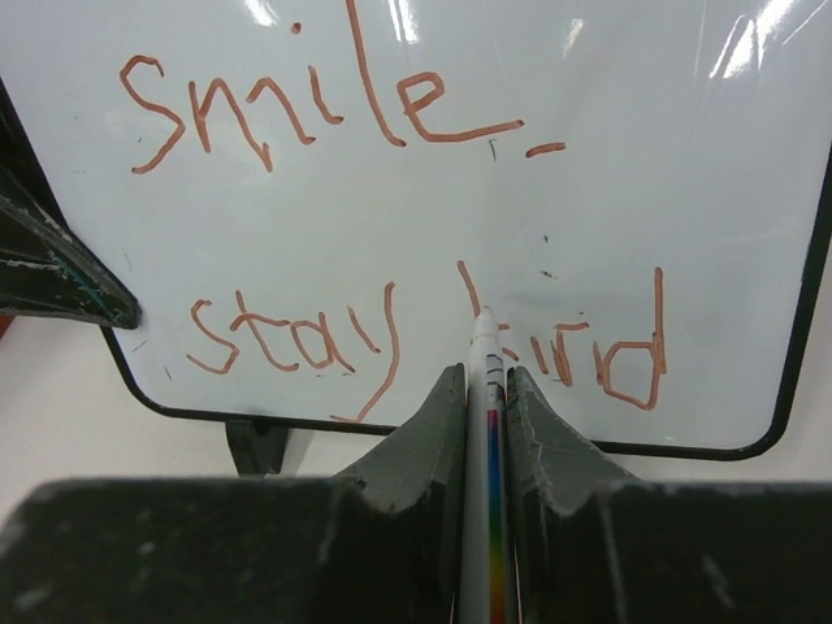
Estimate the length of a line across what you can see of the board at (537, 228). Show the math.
True span ≈ 28.4 cm
Edges: (72, 228), (828, 228)
Span in pixels = 828 - 72 = 756 px
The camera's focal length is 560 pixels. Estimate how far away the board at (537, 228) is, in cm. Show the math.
Distance = focal length * true span / span in pixels = 560 * 28.4 / 756 = 21.0 cm
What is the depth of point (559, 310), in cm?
20.6
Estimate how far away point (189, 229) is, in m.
0.220
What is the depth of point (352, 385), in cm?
24.4
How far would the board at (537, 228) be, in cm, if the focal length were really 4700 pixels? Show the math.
Distance = focal length * true span / span in pixels = 4700 * 28.4 / 756 = 176.6 cm
